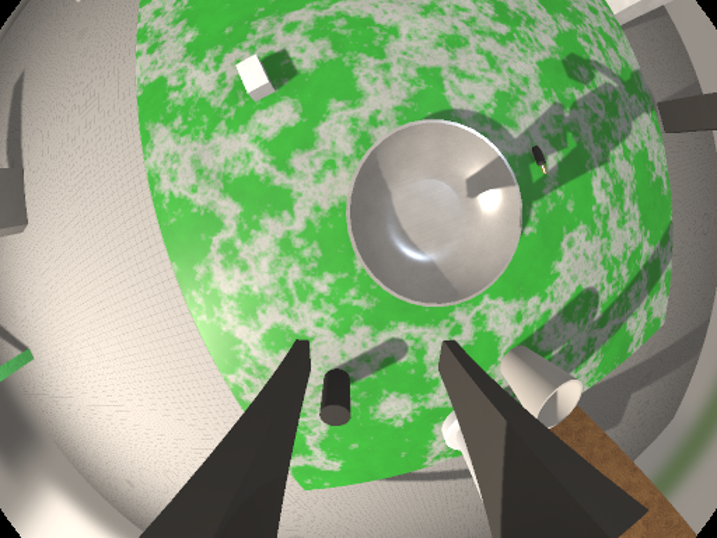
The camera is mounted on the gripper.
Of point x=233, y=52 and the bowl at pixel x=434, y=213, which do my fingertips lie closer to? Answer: bowl at pixel x=434, y=213
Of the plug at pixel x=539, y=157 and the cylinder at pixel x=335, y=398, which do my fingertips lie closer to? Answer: cylinder
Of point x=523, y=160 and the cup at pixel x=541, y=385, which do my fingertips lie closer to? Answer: cup at pixel x=541, y=385
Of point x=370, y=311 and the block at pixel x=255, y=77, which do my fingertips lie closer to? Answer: point x=370, y=311
